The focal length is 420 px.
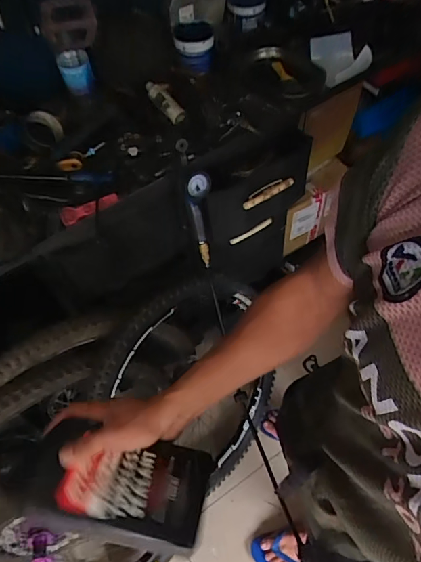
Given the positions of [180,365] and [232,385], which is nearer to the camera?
[232,385]

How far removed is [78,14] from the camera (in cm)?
76.2

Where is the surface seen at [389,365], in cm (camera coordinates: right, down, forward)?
(11.9, 5.6, 28.1)

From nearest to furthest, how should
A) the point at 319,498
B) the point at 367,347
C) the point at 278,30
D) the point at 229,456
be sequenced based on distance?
the point at 367,347
the point at 319,498
the point at 278,30
the point at 229,456

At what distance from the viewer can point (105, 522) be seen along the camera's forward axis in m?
0.440

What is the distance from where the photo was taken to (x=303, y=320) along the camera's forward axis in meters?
0.508

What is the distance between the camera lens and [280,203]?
1.065 meters

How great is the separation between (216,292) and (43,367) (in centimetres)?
46.5

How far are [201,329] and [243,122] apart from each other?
81.9 cm

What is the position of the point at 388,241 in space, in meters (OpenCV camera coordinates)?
(0.124, -0.028, 0.297)

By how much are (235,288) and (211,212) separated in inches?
12.53

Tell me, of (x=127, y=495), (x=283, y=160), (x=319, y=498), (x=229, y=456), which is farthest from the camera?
(x=229, y=456)

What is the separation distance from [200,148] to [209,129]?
0.205 feet

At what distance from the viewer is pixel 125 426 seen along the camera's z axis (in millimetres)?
486

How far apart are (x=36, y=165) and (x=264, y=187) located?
509mm

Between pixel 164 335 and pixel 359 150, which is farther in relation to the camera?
pixel 359 150

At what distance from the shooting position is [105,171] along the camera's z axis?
92.2 centimetres

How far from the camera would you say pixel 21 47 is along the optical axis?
0.798 metres

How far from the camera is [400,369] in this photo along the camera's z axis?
0.886 feet

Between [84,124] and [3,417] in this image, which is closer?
[3,417]

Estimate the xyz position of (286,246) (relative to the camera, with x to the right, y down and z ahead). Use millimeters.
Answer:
(272, -122, 1518)

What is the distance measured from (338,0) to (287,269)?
885mm

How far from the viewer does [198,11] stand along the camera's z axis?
1.051 m
